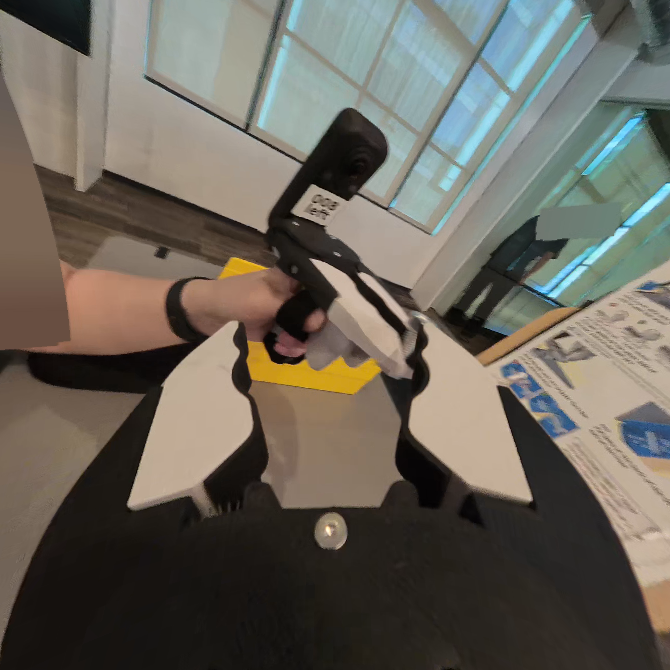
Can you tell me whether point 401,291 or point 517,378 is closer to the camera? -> Point 517,378 is closer to the camera.
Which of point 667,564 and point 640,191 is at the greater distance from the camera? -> Point 640,191 is further away.
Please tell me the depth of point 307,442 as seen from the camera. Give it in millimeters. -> That's 425 millimetres.
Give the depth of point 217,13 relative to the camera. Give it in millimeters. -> About 1873 millimetres.
